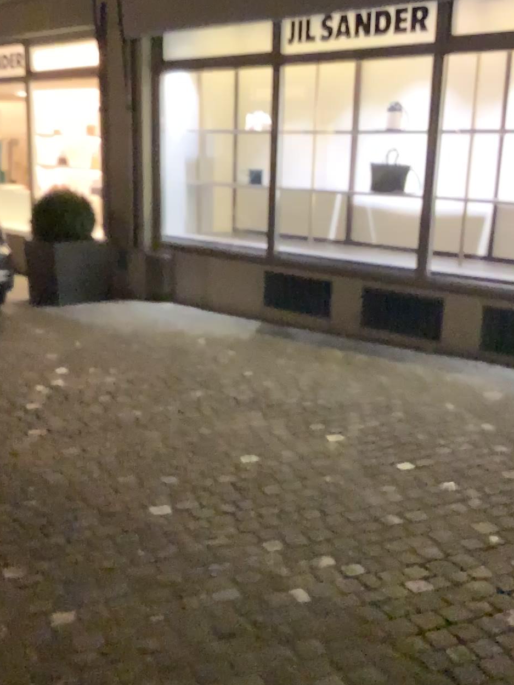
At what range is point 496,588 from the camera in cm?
285

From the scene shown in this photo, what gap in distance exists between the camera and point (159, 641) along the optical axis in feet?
8.37

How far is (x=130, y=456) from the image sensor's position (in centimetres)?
412

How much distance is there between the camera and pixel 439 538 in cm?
323

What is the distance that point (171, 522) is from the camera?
3.40 m

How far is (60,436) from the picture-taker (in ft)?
14.5

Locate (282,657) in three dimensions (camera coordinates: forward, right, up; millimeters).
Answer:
(2462, 73, -898)

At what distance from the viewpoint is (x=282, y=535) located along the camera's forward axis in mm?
3284

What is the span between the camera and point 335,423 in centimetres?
454

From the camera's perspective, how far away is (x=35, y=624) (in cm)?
264
